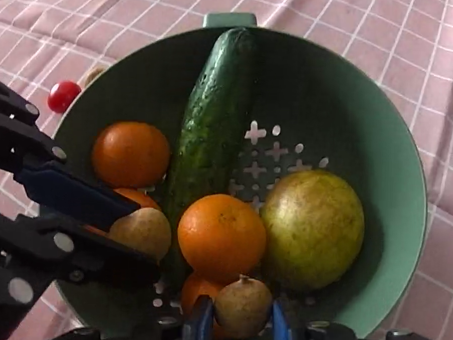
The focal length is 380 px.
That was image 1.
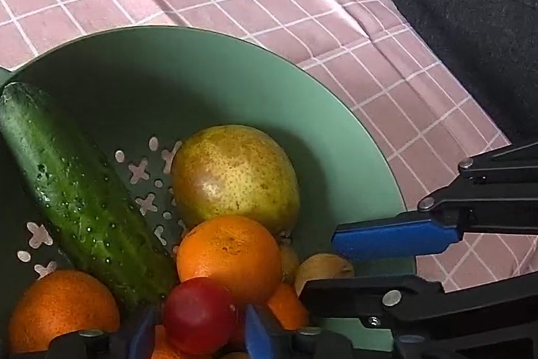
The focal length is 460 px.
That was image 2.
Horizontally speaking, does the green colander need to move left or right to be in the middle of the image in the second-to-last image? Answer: left
